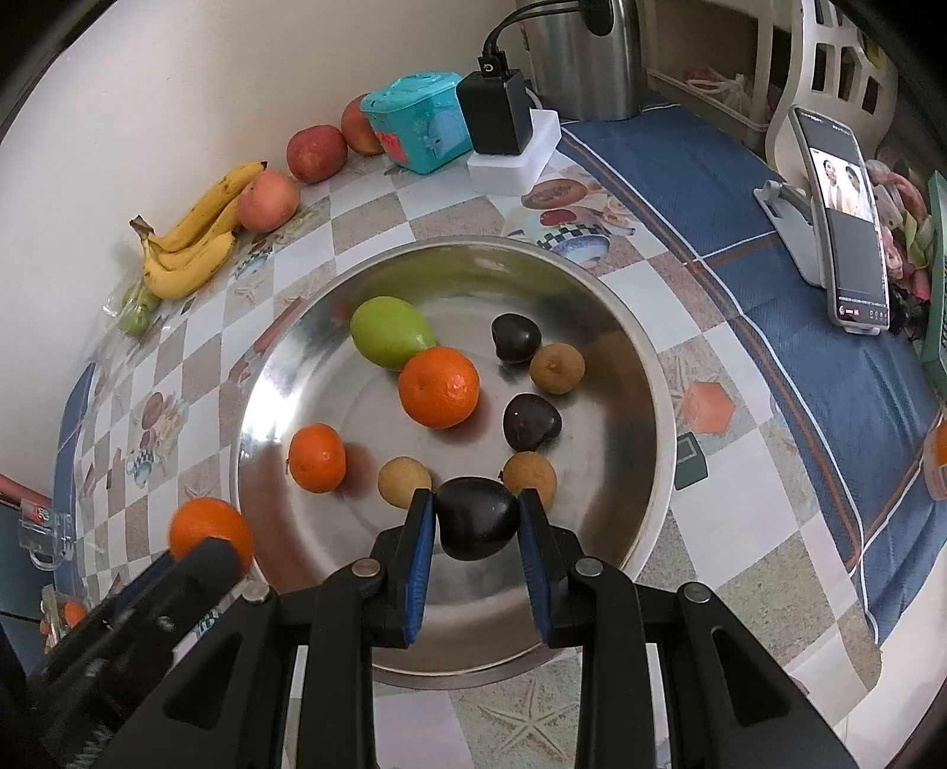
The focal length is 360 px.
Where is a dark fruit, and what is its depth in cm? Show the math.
Pixel: (477, 517)
Opposite edges: (438, 523), (519, 510)
Size in the image = sqrt((519 - 438)^2 + (523 - 510)^2) = 82 px
Physical size: about 2.6 cm
Distance = focal length * physical size / size in the image = 360 * 2.6 / 82 = 11.4 cm
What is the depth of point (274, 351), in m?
0.20
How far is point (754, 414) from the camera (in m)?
0.15
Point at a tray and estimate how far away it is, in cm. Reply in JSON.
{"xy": [638, 378], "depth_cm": 14.9}
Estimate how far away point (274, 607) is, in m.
0.06
